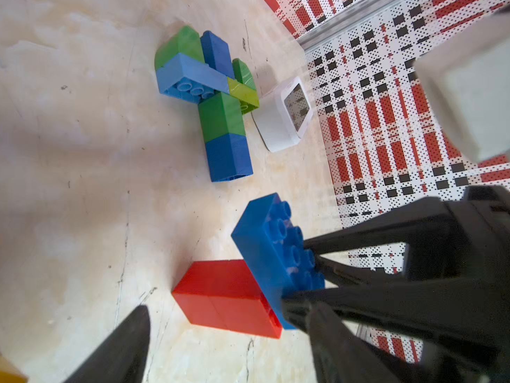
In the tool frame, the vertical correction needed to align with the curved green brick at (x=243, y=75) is 6.9 centimeters up.
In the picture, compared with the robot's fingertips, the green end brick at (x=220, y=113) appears higher.
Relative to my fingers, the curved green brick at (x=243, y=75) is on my right.
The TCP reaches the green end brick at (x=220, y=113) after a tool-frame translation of 0.8 centimeters to the left, 4.2 centimeters up and 16.8 centimeters forward.
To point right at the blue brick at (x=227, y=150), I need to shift 0.2 centimeters to the left and 1.3 centimeters up.
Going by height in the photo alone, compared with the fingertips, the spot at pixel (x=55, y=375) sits lower.
